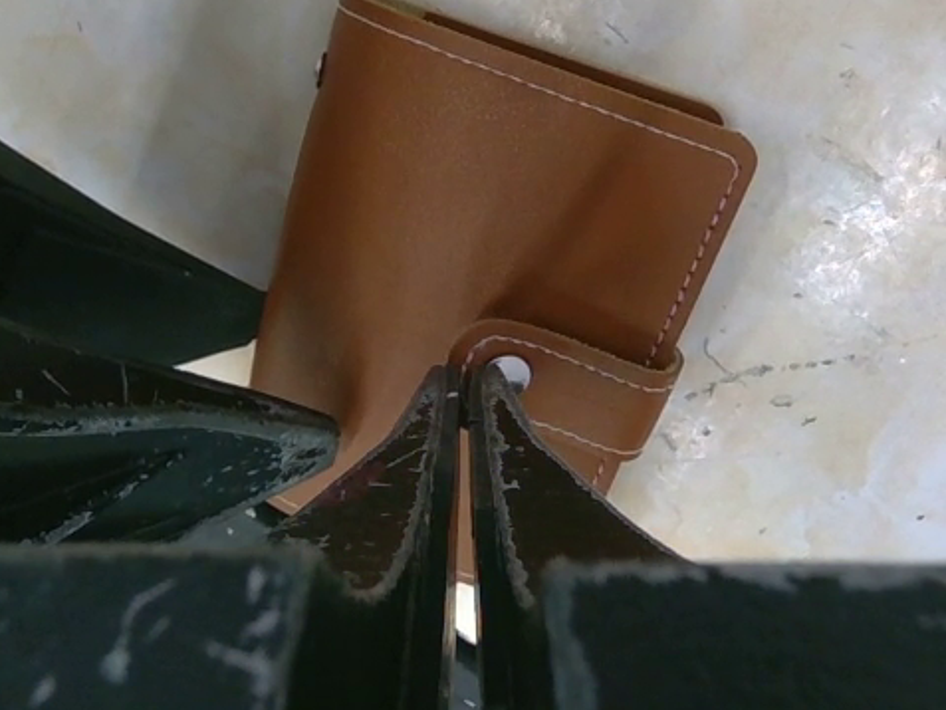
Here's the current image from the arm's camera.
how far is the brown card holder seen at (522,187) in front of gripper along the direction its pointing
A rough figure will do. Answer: 1 inch
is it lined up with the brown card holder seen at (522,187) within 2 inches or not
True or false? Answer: True
